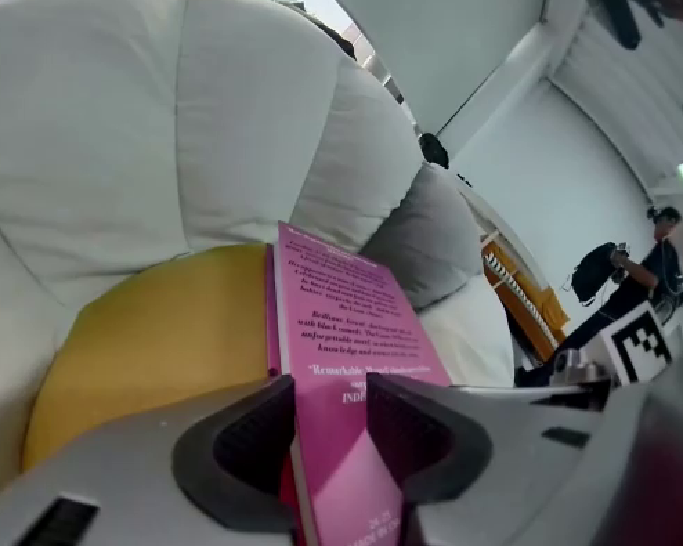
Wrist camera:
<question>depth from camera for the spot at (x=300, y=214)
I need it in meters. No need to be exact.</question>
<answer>0.28 m from the camera.</answer>
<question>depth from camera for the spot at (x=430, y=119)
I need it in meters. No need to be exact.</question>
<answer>1.29 m from the camera.</answer>
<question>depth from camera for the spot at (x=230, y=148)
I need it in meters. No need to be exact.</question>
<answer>0.18 m from the camera.</answer>
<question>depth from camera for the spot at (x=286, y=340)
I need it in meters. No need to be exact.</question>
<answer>0.11 m from the camera.</answer>
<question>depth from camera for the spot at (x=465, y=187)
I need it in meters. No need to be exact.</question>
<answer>0.48 m from the camera.</answer>
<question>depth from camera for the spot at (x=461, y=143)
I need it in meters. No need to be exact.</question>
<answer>1.56 m from the camera.</answer>
